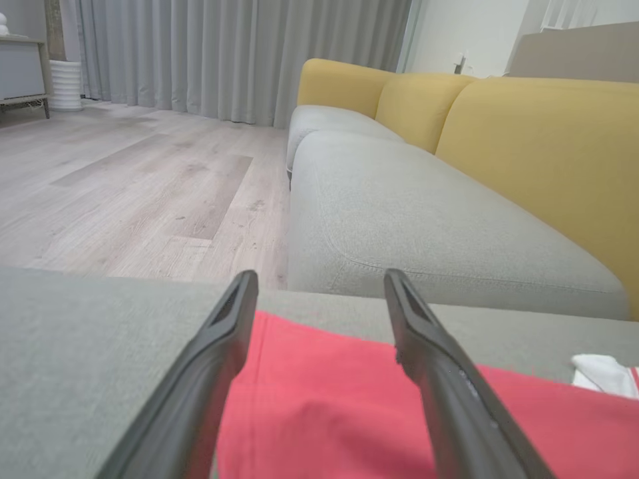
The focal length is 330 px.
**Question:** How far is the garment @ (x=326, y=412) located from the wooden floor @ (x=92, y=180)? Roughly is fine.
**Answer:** 1.60 m

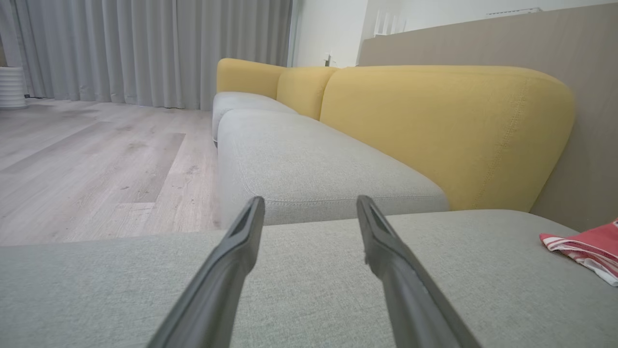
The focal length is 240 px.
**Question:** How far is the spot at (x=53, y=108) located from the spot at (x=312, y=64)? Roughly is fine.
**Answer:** 2.59 m

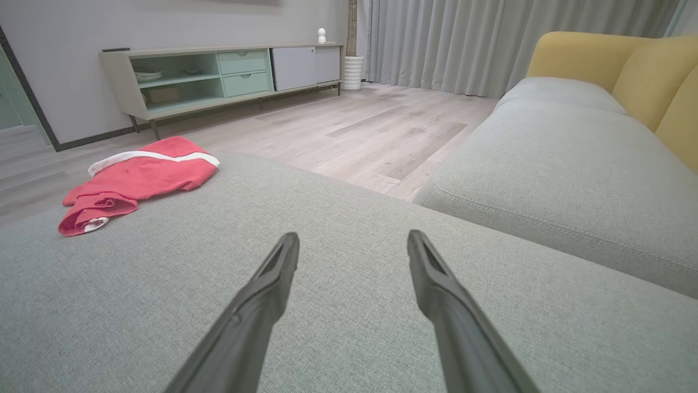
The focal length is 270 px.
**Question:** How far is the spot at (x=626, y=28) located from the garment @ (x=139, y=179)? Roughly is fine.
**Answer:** 3.73 m

